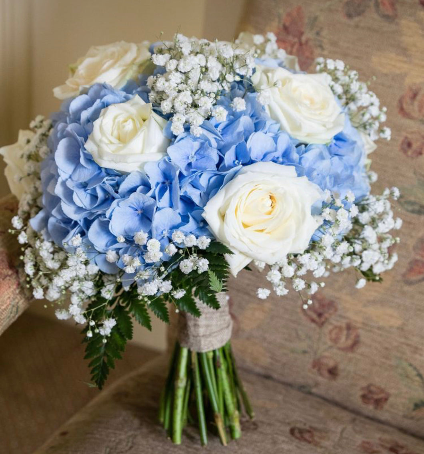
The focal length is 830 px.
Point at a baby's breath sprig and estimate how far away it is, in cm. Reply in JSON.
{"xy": [356, 98], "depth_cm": 61.6}
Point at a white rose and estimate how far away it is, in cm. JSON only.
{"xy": [264, 214], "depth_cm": 51.3}
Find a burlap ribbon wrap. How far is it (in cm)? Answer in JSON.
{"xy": [206, 327], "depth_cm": 62.8}
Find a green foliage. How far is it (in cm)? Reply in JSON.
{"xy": [153, 304], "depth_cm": 54.4}
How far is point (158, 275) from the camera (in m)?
0.529
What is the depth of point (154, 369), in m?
0.762
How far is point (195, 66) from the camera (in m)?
0.540
